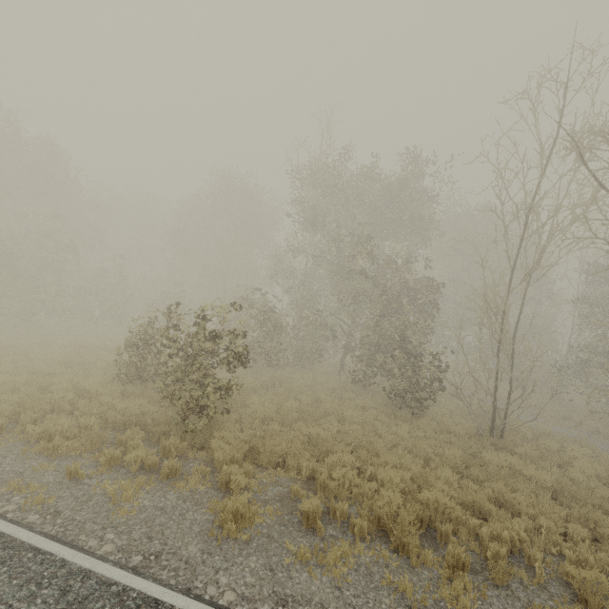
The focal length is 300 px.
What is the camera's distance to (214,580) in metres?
4.23

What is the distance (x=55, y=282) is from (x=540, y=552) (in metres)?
26.6

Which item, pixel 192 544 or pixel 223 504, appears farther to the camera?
pixel 223 504

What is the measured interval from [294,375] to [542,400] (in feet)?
62.6

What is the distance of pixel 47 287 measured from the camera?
2028 centimetres

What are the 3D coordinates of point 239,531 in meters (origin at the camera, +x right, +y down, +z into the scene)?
(-1.12, 3.91, 5.25)

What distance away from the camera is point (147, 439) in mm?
8141

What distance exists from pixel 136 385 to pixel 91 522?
24.0ft

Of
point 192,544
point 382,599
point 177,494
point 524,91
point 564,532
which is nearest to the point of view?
point 382,599

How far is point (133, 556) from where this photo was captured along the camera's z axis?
4.43 meters

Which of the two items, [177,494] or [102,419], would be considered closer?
[177,494]

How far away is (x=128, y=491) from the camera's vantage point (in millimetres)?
5609

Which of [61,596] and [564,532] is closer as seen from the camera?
[61,596]

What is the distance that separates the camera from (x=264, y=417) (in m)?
10.2

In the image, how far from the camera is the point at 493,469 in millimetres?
8430

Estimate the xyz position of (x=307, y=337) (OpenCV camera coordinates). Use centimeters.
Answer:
(21, 210, 1952)

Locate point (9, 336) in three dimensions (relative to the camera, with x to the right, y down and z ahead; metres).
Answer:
(-16.32, 1.77, 16.88)

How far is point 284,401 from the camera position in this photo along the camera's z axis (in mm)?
12953

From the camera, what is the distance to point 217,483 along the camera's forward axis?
652cm

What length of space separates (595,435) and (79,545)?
21653mm

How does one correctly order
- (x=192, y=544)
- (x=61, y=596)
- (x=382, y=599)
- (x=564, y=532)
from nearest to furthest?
(x=61, y=596) → (x=382, y=599) → (x=192, y=544) → (x=564, y=532)

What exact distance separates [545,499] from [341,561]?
19.6ft

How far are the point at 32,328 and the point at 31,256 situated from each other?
535 centimetres
